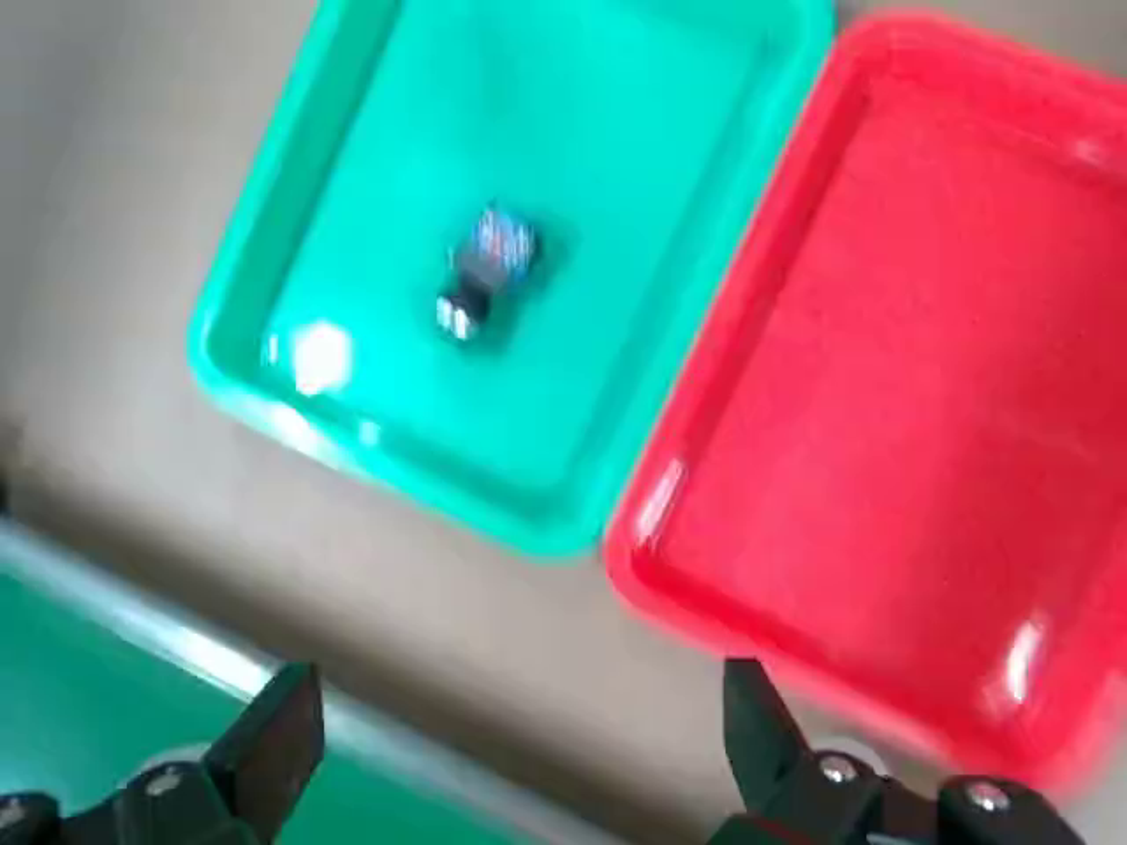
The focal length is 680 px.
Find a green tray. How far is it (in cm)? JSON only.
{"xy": [627, 122], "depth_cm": 37.9}
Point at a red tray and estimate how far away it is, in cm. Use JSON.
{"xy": [874, 502], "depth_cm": 36.5}
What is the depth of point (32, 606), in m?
0.356
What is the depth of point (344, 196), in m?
0.401
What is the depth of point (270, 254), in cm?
39.8
